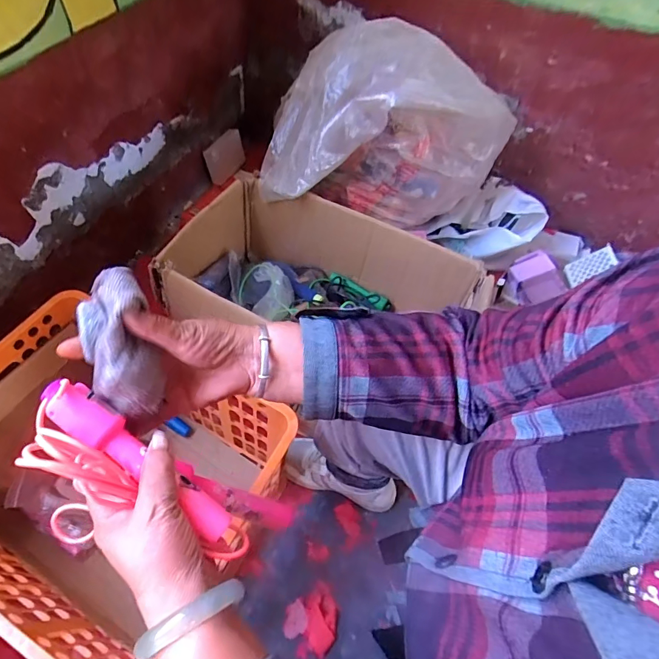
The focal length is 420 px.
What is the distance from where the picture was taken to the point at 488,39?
102.7 cm

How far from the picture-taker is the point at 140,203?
41.88 inches

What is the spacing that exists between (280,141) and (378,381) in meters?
0.68

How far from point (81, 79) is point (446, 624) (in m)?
1.04

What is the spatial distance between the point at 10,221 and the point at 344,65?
2.292 feet

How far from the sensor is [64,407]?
0.27 metres

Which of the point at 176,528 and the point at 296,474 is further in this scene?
the point at 296,474

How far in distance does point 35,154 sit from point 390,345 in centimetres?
80.5

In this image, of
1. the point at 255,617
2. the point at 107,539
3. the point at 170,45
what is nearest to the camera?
the point at 107,539

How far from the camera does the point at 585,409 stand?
0.837 feet

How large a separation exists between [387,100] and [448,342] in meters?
0.54

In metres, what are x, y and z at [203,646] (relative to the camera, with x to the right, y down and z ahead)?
(-0.076, 0.190, 0.230)

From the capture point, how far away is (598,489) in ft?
0.75

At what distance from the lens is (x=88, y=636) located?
0.51 metres

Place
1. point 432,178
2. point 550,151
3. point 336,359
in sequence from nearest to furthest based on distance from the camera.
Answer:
point 336,359 < point 432,178 < point 550,151

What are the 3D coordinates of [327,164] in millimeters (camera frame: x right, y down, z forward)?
(-11, -305, 807)

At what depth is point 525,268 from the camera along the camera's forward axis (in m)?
1.06

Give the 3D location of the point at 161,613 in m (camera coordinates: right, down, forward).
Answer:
(-0.104, 0.176, 0.235)

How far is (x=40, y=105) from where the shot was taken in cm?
72.9

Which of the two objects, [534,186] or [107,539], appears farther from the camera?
[534,186]

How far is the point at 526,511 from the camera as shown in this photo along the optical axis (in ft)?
0.86

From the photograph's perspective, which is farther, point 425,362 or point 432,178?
point 432,178

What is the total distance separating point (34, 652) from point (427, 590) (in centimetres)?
42.2
